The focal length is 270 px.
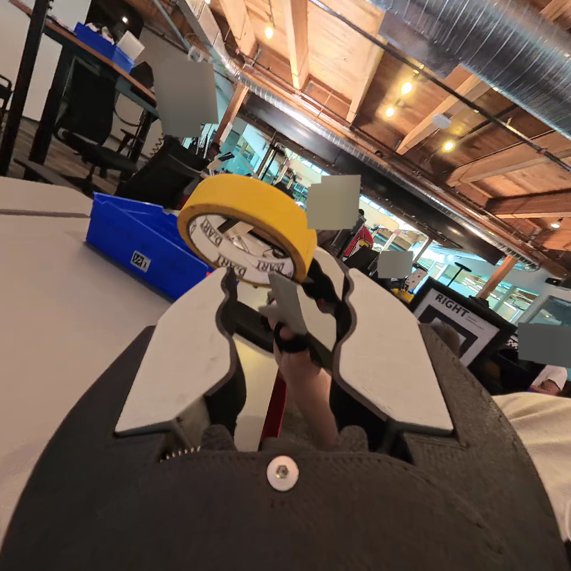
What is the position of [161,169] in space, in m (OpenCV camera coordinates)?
(-0.518, -0.487, 1.131)

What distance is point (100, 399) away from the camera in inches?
2.62

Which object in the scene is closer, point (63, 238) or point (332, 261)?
point (332, 261)

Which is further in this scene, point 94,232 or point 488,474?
point 94,232

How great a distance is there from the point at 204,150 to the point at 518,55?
351.5 centimetres

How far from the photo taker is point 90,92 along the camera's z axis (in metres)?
2.41

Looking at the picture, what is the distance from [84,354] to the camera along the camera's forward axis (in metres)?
0.33

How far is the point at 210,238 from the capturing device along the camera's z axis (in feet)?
0.71

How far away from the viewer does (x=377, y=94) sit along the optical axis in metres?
4.71

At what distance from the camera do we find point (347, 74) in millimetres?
4767

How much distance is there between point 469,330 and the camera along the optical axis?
67.7 cm

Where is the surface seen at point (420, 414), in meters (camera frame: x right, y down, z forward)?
(0.033, 0.031, 0.063)

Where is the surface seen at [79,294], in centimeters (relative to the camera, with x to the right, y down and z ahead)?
(-31.6, 1.4, 41.6)

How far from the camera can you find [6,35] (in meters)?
3.62

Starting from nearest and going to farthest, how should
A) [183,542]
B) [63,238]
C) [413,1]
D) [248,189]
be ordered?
1. [183,542]
2. [248,189]
3. [63,238]
4. [413,1]

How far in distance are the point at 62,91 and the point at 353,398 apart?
290.2 centimetres

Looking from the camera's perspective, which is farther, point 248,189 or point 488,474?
point 248,189

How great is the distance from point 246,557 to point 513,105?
15.742 feet

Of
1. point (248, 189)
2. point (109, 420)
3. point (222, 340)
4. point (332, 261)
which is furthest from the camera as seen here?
point (332, 261)

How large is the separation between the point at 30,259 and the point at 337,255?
177.7 centimetres

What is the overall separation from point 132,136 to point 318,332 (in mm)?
3396

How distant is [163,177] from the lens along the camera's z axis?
1204 mm

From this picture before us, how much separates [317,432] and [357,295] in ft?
1.10
